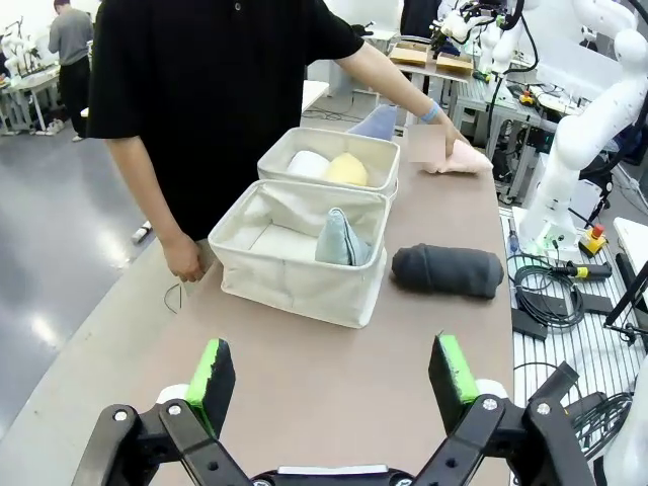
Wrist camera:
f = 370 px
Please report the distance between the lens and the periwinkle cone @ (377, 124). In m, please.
0.944 m
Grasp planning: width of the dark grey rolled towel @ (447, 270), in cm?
9.0 cm
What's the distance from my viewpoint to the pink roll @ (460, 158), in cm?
99.3 cm
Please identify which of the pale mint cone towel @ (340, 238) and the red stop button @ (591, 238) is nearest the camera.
The pale mint cone towel
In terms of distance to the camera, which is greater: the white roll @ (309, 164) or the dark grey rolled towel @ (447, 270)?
The white roll
